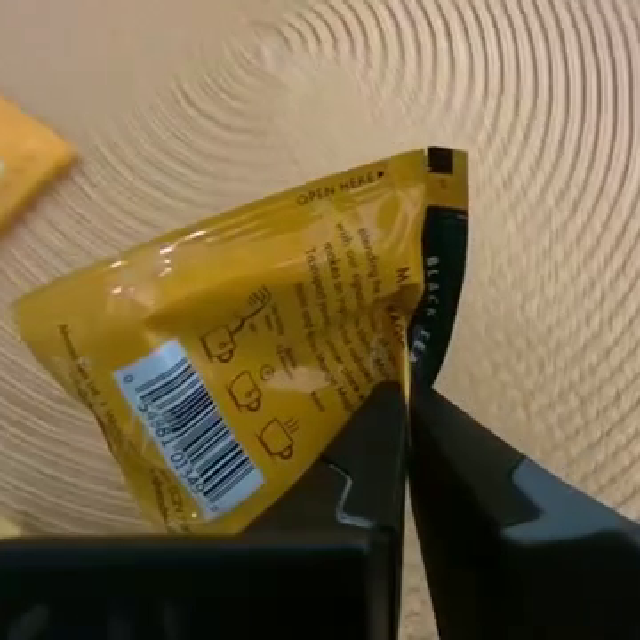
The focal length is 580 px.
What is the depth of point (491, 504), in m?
0.06
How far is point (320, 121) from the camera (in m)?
0.18
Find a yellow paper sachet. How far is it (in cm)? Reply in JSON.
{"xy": [223, 338], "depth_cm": 10.2}
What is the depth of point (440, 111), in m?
0.18
